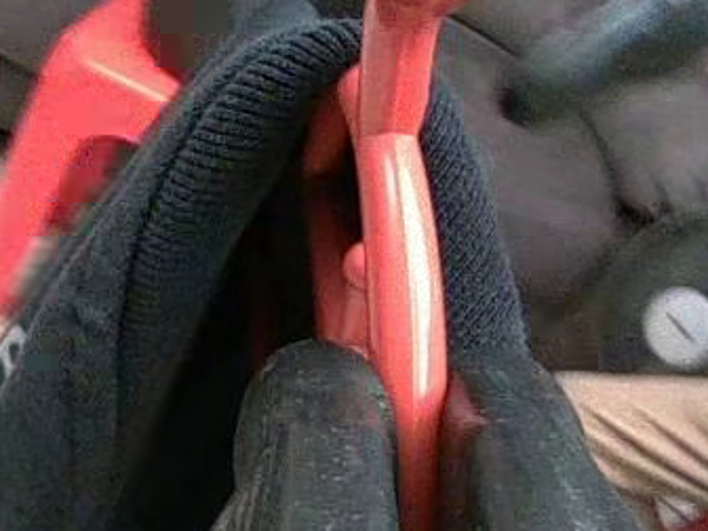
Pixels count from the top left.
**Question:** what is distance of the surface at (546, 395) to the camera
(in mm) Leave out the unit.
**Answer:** 80

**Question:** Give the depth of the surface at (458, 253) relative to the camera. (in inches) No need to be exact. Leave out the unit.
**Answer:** 4

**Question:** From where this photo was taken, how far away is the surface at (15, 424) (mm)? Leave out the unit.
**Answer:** 122

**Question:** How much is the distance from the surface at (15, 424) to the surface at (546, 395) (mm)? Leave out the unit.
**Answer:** 81

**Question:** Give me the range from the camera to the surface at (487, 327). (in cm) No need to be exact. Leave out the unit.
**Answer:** 12

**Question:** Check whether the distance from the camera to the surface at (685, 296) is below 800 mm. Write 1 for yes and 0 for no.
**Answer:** 0

